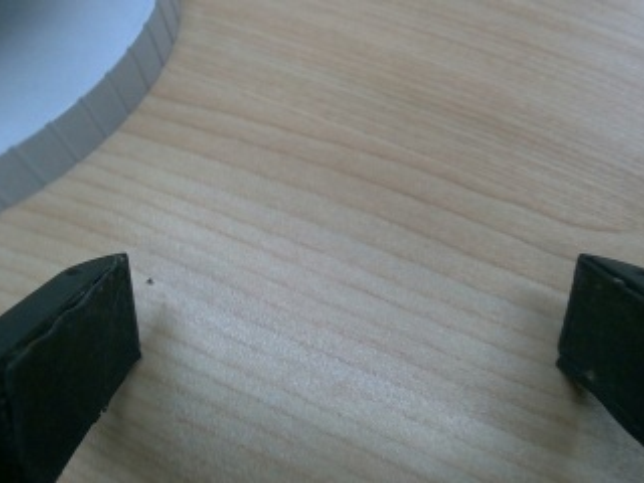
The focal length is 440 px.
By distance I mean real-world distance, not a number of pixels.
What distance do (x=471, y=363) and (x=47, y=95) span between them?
4.79 inches

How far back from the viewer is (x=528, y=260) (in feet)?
0.350

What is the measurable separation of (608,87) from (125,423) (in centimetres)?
15.7

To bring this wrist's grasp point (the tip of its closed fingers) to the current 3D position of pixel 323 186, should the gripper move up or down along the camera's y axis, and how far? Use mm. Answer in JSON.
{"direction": "up", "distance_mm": 21}

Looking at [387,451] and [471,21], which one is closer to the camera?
[387,451]

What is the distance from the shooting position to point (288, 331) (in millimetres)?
98

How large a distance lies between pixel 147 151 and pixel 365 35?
0.078m

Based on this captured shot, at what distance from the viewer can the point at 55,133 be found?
10.7cm

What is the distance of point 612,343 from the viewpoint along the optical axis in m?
0.073

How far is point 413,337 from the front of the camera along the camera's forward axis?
0.321 feet

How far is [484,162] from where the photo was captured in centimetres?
11.9

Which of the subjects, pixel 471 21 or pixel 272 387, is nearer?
pixel 272 387

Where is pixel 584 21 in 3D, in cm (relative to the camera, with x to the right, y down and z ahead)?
(8.6, -7.3, 14.6)

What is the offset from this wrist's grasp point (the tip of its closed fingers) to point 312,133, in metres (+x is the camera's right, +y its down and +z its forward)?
(-0.008, -0.036, 0.009)

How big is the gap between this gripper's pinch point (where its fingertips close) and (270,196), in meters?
0.026

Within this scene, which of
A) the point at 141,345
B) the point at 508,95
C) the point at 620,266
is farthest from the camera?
the point at 508,95

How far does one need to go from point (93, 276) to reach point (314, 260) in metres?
0.050

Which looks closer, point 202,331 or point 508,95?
point 202,331

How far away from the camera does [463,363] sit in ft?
0.314

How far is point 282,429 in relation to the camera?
3.50 inches

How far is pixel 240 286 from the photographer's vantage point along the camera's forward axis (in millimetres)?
102

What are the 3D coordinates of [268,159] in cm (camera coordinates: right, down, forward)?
(-1.4, -2.2, 11.8)

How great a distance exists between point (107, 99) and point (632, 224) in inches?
5.50

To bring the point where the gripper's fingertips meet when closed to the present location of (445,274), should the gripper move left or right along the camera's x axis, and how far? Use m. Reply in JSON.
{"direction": "right", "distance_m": 0.024}

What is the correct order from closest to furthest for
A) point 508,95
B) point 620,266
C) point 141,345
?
point 620,266
point 141,345
point 508,95

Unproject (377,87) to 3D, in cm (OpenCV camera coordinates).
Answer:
(1.6, -4.6, 13.0)

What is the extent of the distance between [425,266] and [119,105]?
3.65 inches
